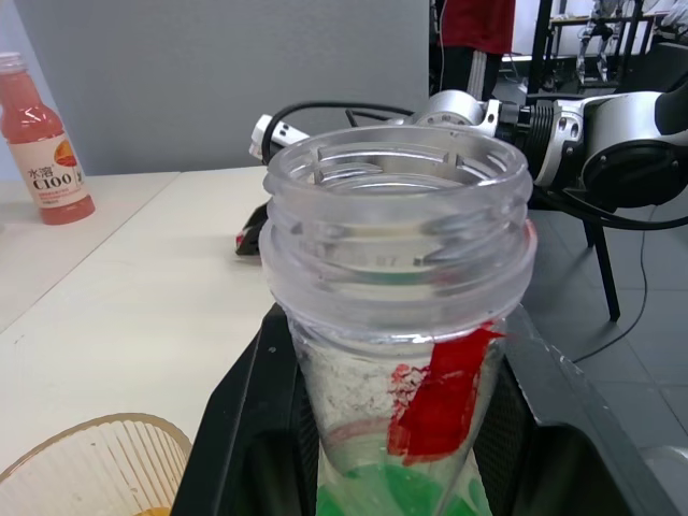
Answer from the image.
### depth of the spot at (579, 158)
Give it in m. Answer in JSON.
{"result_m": 0.297}

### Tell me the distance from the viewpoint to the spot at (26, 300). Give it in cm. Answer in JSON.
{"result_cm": 38.5}

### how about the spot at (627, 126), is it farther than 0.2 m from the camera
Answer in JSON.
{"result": true}

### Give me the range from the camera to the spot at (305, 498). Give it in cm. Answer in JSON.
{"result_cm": 6.2}

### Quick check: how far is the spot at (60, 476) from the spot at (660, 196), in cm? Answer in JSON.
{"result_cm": 36.0}

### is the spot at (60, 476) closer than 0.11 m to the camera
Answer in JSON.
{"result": false}

